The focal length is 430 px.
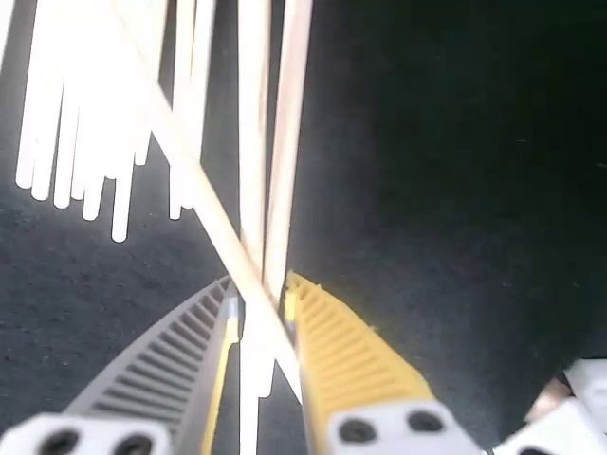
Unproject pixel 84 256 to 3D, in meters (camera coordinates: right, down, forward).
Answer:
(-0.100, 0.017, 0.208)

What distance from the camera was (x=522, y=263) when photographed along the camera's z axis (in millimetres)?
187

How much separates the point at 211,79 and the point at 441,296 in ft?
0.447

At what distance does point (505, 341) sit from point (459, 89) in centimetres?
11.7

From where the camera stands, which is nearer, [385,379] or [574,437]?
[385,379]

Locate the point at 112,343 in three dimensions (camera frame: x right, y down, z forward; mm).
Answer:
(-94, 63, 225)

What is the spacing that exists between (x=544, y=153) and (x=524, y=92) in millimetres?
26

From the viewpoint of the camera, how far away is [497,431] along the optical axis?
21.9 cm

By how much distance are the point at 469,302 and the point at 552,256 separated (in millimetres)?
39

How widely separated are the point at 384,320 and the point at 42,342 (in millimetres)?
179

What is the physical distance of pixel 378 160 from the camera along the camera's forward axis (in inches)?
6.97

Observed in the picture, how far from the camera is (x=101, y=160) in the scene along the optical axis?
0.621ft

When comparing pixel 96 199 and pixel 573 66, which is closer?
pixel 573 66

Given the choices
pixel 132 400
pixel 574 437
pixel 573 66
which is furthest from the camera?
pixel 574 437

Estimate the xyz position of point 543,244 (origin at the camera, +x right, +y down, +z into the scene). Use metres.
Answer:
(0.106, 0.009, 0.183)

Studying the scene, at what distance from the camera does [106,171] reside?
191mm

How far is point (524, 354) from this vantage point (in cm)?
20.2

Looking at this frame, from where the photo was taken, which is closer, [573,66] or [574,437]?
[573,66]

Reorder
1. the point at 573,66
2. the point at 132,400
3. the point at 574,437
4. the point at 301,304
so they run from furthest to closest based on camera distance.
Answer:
1. the point at 574,437
2. the point at 573,66
3. the point at 301,304
4. the point at 132,400

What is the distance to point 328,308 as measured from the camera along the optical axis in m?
0.115

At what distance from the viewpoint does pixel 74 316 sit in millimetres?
221

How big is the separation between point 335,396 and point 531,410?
0.586 feet

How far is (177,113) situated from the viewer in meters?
0.177
